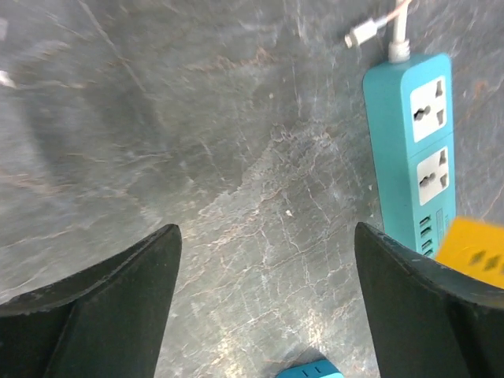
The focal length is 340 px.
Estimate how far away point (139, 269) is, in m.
0.10
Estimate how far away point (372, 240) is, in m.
0.12
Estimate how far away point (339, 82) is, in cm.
21.3
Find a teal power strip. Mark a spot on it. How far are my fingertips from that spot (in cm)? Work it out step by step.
Where the fingertips would meet: at (266, 232), depth ≈ 14.9 cm
Teal power strip: at (405, 87), depth ≈ 20.3 cm
Ahead = object depth − fingertip depth = 20.3 − 14.9 = 5.4 cm
Right of the fingertips ≈ 8.3 cm
Down from the fingertips ≈ -8.0 cm
Total distance = √(ahead² + right² + down²) = √(5.4² + 8.3² + (-8.0)²) = 12.7 cm
